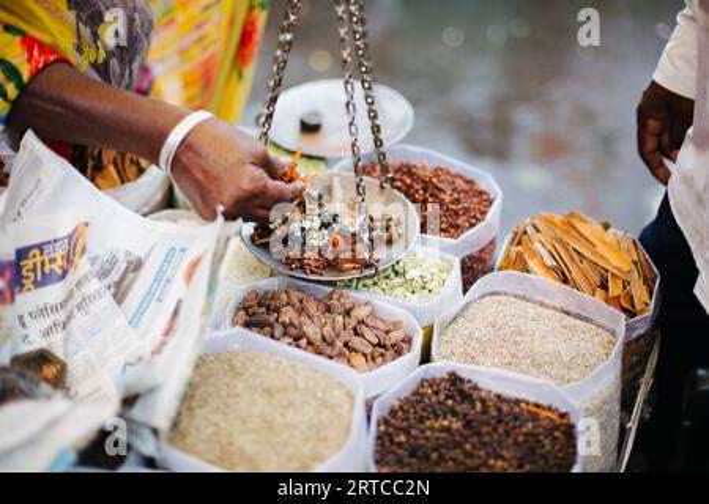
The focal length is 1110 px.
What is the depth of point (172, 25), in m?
1.483
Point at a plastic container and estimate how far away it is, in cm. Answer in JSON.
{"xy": [486, 383], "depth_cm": 105.2}
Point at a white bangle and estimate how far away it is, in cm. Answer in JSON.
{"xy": [180, 137], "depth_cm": 106.8}
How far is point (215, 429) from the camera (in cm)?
97.1
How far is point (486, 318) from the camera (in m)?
1.167
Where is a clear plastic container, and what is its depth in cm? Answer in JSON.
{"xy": [583, 389], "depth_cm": 105.3}
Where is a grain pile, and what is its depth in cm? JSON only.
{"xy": [262, 413], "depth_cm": 98.3}
